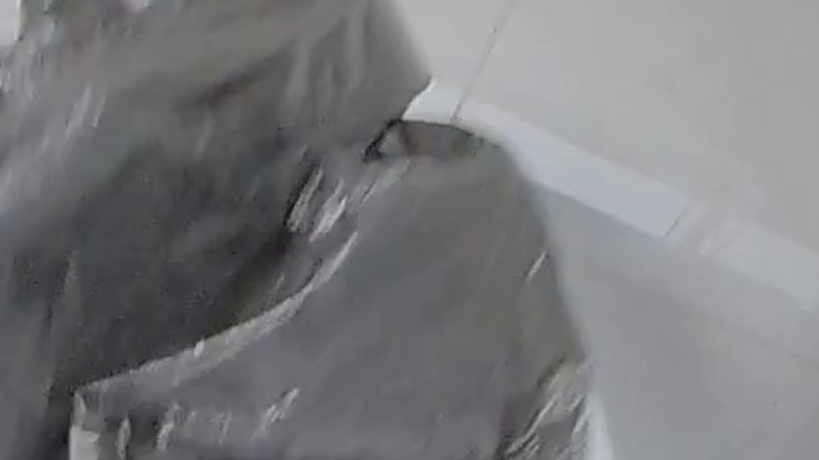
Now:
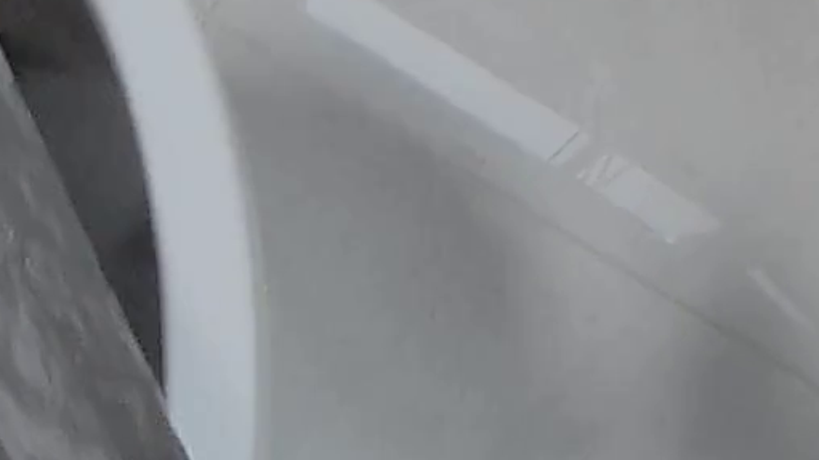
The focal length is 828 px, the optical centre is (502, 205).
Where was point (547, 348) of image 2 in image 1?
[739, 429]
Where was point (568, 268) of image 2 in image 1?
[747, 359]
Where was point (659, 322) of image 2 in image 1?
out of view
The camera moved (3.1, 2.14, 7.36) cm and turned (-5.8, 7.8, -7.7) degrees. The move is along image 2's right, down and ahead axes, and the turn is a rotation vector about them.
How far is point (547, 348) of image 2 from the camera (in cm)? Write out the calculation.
Same point in image 1: (739, 429)
Lens distortion: too large to triangulate
Depth by eye ~ 35.5 cm
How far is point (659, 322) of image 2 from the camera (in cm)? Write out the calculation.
Same point in image 1: out of view, so can't triangulate
Depth by eye ~ 36.7 cm
